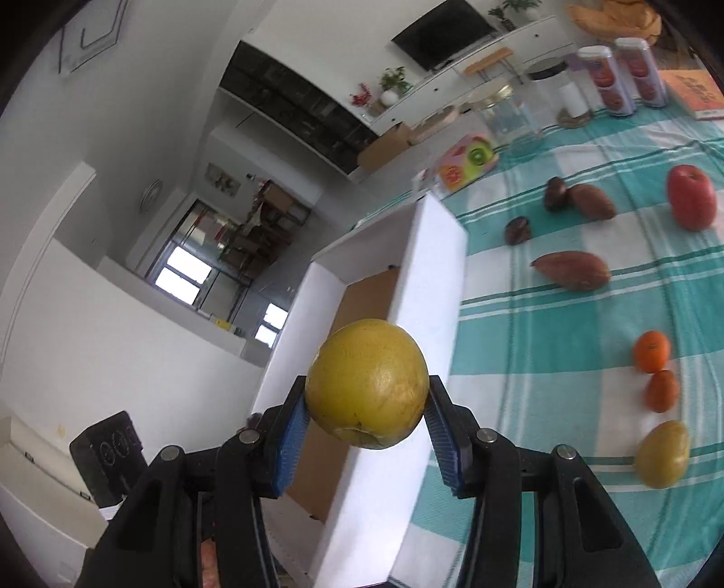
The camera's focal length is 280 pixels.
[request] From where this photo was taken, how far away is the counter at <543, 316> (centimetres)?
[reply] I'd estimate 24.7 centimetres.
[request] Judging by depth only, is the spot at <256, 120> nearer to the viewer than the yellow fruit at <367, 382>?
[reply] No.
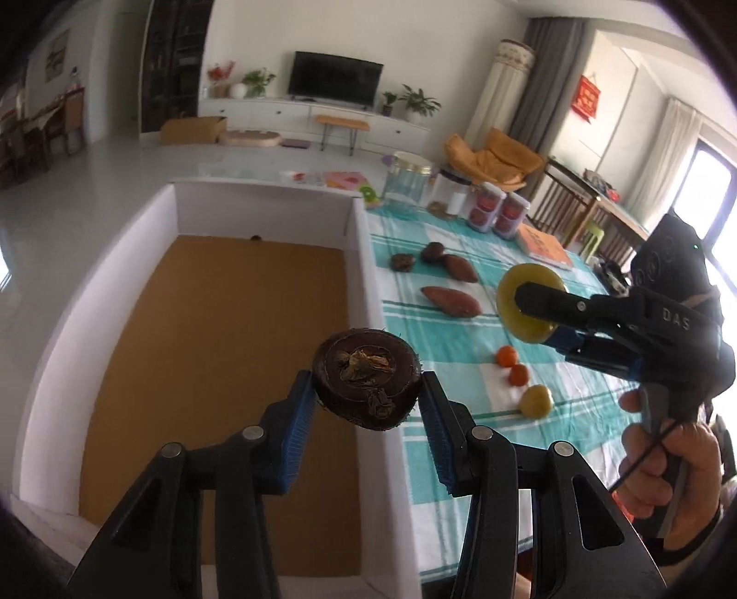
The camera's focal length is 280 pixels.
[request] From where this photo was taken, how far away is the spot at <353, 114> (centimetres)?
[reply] I'd estimate 227.6 centimetres.
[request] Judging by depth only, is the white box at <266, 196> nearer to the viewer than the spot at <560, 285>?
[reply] No.
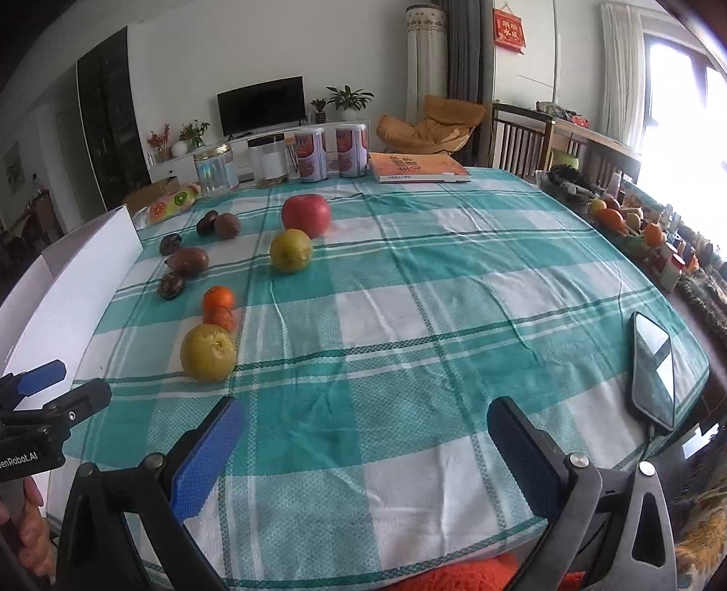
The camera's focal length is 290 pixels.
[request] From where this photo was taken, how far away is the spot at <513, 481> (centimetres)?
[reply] I'd estimate 14.2 centimetres.
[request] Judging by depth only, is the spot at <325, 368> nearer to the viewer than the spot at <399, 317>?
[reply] Yes.
